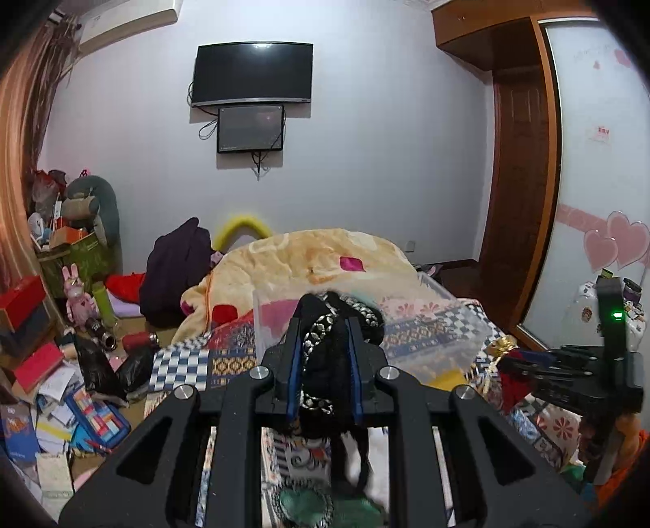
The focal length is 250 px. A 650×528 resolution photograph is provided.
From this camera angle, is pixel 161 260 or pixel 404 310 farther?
pixel 161 260

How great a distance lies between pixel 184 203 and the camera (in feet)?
4.508

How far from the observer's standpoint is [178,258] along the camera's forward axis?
29.77 inches

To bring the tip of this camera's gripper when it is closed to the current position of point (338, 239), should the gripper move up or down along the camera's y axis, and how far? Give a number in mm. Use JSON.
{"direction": "up", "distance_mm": 120}

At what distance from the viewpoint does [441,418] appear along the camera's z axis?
0.062 meters

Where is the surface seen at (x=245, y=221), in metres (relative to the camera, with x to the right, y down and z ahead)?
(-0.506, -0.259, 1.521)

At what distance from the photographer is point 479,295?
179.5cm

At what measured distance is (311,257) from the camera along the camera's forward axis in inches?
33.30

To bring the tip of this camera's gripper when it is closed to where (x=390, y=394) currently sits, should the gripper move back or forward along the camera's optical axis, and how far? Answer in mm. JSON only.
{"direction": "back", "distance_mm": 60}

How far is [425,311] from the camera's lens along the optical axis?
37.1 centimetres

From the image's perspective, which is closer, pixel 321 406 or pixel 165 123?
pixel 321 406

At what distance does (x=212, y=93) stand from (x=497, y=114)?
2.365 m

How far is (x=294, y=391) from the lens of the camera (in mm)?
75

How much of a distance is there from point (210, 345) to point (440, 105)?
2.168 metres

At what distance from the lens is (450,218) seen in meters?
2.017

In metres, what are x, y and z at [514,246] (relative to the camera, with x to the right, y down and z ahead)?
(1.661, -0.136, 1.740)

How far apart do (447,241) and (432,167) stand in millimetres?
712

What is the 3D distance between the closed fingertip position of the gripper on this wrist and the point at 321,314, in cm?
0.7

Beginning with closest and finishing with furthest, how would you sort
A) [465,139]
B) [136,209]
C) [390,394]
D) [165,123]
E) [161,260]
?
1. [390,394]
2. [161,260]
3. [165,123]
4. [136,209]
5. [465,139]

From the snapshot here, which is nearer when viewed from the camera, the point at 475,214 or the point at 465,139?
the point at 465,139

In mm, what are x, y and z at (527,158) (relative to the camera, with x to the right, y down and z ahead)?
(1691, -869, 1433)

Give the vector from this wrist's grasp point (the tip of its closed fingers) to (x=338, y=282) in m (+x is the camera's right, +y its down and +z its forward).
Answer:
(0.039, 0.026, 0.605)

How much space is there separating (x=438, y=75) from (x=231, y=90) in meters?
1.603

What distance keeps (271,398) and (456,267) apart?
2537mm

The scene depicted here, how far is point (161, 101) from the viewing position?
42.08 inches

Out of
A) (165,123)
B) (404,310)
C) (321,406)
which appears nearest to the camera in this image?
(321,406)

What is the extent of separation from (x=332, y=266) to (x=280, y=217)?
900 millimetres
